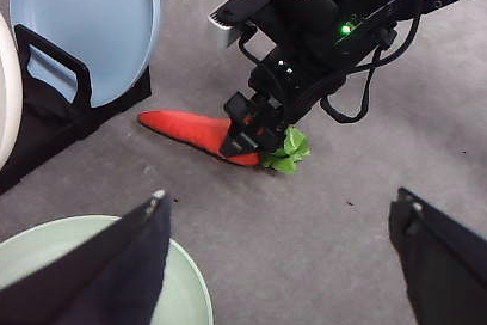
Q: Does reaching the carrot at (x=186, y=132) mean moving the hand left or right?
A: left
